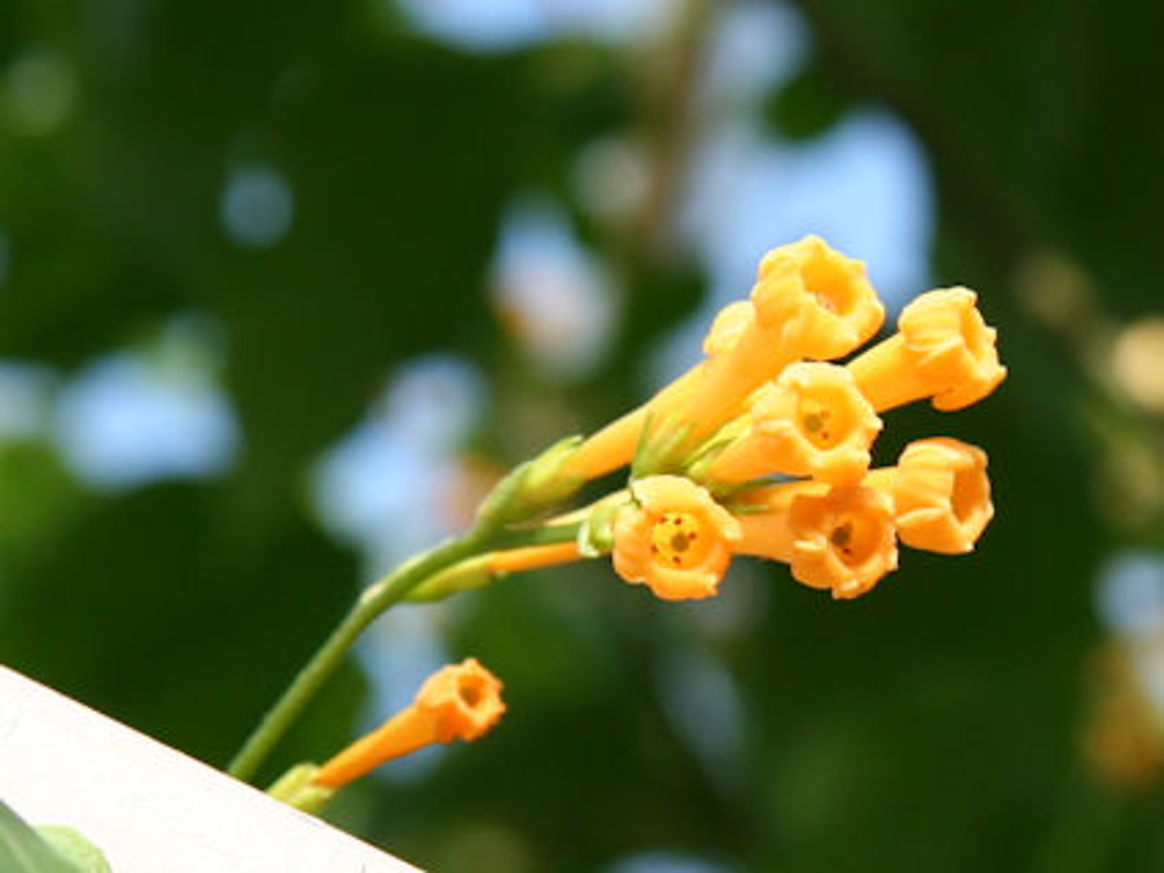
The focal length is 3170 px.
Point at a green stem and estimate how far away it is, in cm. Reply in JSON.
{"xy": [369, 616], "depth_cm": 31.3}
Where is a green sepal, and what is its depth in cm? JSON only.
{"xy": [531, 487], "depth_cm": 32.4}
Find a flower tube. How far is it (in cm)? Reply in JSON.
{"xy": [750, 350], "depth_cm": 31.0}
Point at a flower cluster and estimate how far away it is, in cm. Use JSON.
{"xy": [715, 484], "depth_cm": 30.9}
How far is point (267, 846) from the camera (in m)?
0.263
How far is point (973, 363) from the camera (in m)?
0.307
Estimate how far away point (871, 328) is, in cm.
30.4
